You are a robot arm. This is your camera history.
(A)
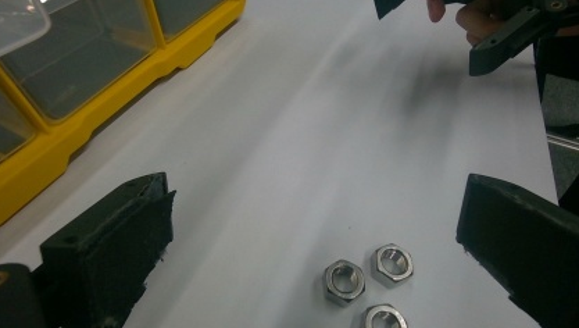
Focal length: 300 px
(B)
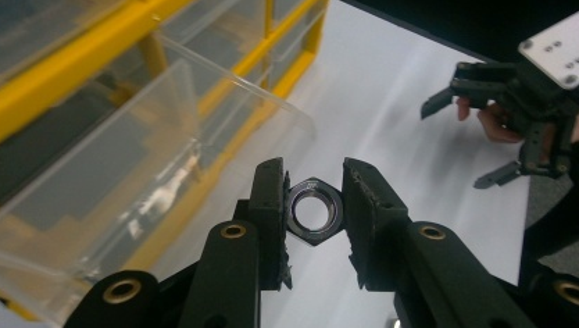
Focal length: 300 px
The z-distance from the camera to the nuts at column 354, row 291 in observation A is 161 mm.
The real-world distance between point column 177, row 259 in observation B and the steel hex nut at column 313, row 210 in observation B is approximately 148 mm.
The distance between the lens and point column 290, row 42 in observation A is 337 mm.
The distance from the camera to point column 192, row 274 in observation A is 173 mm.
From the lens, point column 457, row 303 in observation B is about 50 mm away.
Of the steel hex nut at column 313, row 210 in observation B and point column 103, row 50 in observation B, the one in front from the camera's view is point column 103, row 50 in observation B.
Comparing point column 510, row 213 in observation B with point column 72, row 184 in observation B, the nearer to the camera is point column 72, row 184 in observation B.
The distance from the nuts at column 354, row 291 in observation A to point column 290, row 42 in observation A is 271 mm.
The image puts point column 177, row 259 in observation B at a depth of 291 mm.
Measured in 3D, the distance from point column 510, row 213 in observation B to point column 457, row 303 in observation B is 398 mm.
